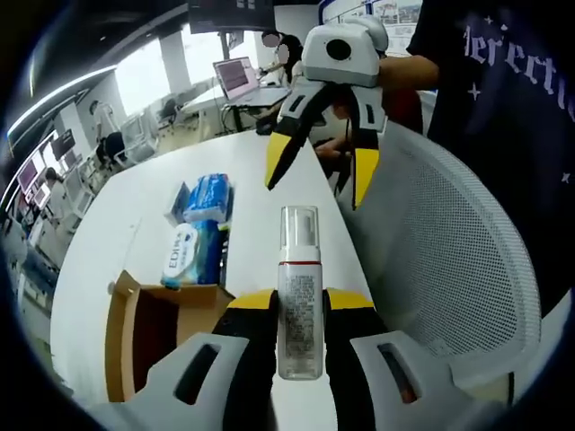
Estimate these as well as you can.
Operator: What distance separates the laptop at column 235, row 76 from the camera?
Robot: Around 807 mm
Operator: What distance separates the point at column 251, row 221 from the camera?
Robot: Around 408 mm
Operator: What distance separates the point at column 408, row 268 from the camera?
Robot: Around 245 mm
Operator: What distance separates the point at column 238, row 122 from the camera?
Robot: Around 1069 mm
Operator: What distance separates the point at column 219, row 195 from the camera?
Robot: Around 408 mm
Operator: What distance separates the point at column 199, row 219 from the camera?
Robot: Around 383 mm
